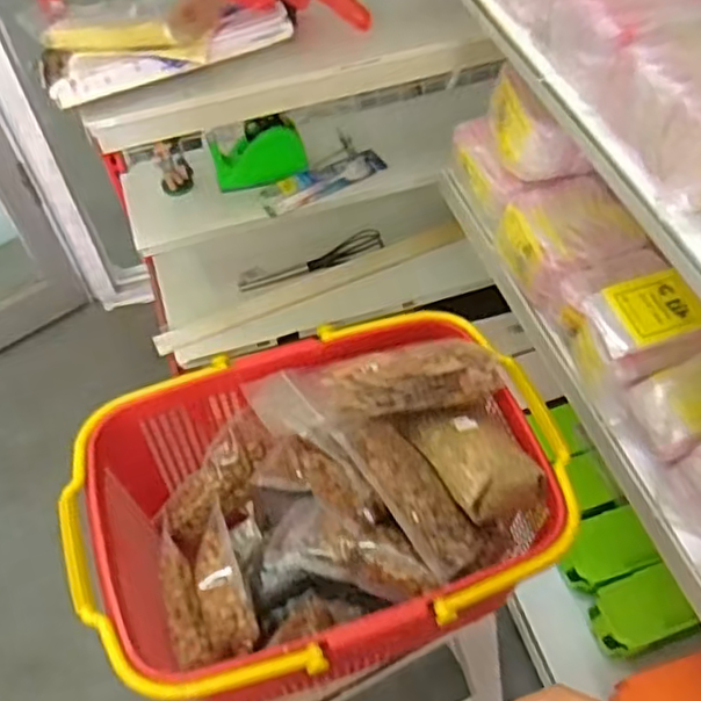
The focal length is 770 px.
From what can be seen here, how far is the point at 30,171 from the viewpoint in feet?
5.365

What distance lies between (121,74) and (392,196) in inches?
25.81

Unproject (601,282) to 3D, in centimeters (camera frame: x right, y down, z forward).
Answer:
(32.1, -8.6, 97.8)

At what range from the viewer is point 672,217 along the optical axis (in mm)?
706

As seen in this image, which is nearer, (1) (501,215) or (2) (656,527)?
(2) (656,527)

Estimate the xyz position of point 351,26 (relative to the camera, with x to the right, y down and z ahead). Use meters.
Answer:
(0.003, -0.536, 1.321)

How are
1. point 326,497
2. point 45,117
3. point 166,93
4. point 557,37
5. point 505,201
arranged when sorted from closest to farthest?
point 326,497 < point 557,37 < point 505,201 < point 166,93 < point 45,117

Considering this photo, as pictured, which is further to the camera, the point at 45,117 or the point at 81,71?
the point at 45,117

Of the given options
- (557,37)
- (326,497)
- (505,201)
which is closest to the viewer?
(326,497)

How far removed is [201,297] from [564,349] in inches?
34.03

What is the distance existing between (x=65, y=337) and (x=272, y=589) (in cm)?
129.8

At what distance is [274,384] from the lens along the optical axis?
0.746 m

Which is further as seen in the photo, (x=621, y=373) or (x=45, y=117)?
(x=45, y=117)

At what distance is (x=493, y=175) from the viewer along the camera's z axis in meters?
1.127

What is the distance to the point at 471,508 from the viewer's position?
25.25 inches

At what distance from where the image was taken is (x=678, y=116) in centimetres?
69.1

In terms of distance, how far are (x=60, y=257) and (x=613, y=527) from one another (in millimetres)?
1314

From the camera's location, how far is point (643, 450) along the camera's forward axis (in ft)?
3.009

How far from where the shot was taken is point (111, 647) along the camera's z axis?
0.595 m

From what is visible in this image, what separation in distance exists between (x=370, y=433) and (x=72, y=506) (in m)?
0.262

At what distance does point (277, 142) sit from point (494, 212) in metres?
0.521

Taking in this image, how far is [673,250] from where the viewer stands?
0.713 meters

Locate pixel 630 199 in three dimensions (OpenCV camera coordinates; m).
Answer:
(0.279, -0.150, 0.766)
